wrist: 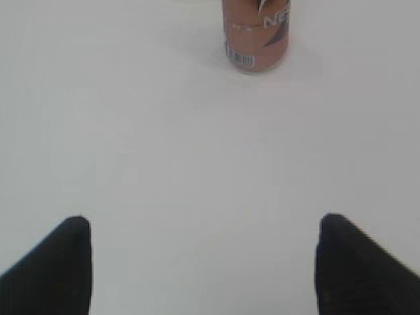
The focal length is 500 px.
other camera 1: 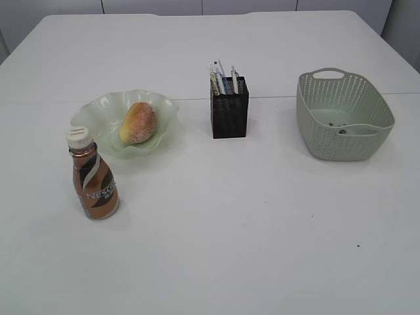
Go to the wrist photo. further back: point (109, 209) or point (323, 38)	Point (323, 38)
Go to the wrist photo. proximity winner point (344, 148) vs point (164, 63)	Point (344, 148)
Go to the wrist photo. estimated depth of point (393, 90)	44.2 centimeters
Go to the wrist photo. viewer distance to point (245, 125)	43.2 centimeters
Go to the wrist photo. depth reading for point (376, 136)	41.8 centimeters
